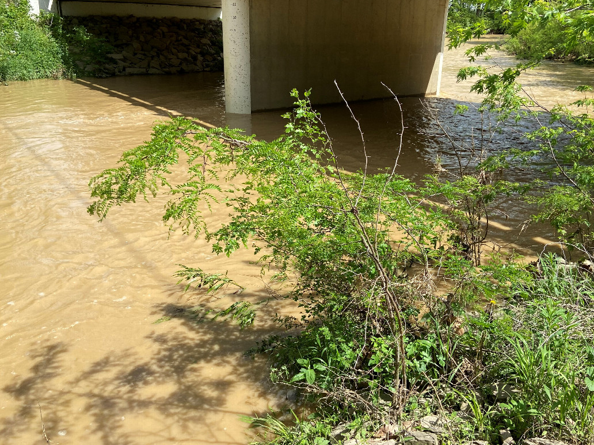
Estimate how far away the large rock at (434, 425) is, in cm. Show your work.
Endpoints: (420, 425), (445, 429)
Actual size: about 15.9 cm
Size in pixels = sqrt((445 - 420)^2 + (429 - 425)^2) = 25 px
Focal length: about 510 px
Distance = focal length * actual size / size in pixels = 510 * 15.9 / 25 = 324.4 cm
